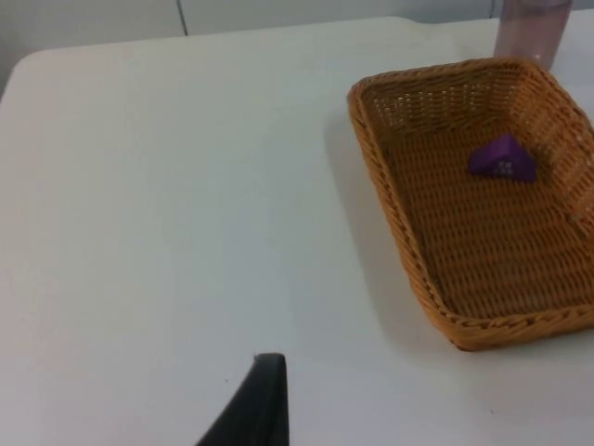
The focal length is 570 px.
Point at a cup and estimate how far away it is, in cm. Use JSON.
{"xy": [532, 28], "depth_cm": 60.0}
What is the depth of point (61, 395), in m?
0.433
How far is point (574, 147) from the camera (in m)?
0.512
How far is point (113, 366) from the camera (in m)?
0.447
